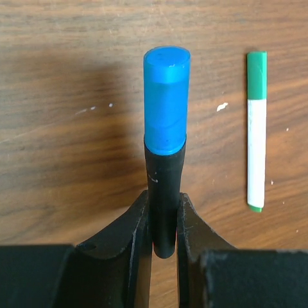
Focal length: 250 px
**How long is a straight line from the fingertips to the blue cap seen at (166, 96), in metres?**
It's 0.08 metres.

